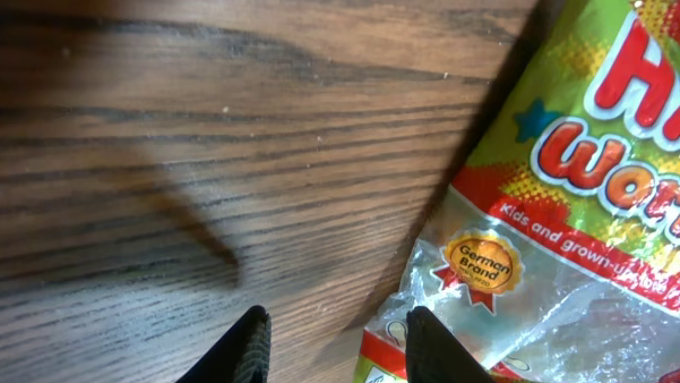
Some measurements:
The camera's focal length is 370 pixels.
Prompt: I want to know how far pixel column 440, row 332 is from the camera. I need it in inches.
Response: 3.1in

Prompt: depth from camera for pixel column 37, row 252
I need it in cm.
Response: 6.7cm

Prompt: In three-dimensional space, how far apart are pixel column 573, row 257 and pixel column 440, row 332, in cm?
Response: 6.0cm

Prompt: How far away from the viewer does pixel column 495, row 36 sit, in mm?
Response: 99mm

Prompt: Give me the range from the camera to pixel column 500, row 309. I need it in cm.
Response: 12.2cm

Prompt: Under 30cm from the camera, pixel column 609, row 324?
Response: yes

